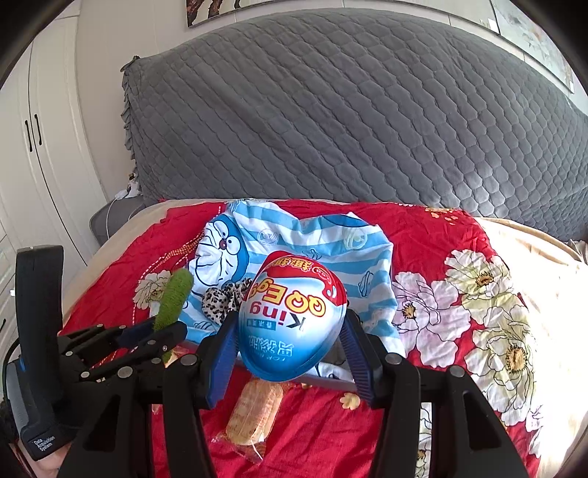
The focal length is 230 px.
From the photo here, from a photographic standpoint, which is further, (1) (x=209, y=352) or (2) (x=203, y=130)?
(2) (x=203, y=130)

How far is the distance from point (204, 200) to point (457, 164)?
2.445 ft

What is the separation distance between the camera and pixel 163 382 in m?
0.06

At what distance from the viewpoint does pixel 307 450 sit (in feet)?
0.53

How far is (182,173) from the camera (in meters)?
0.64

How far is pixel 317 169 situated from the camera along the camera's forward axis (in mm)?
552

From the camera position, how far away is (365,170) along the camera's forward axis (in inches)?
20.61

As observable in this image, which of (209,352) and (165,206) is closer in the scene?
(209,352)

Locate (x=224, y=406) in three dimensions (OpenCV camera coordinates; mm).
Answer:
(-78, 171, 210)

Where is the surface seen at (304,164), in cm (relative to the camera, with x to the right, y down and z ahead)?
(3.3, -24.1, 55.3)

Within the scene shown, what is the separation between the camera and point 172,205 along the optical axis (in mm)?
625

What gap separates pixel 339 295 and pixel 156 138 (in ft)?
2.62

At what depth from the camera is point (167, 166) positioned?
63.6cm

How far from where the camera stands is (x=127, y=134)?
59.8cm

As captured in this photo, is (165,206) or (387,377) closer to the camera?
(387,377)

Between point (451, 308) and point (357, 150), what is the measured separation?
1.397 feet

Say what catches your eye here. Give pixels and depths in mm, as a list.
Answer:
- toy egg (292,316): 89 mm

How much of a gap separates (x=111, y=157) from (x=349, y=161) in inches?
57.86
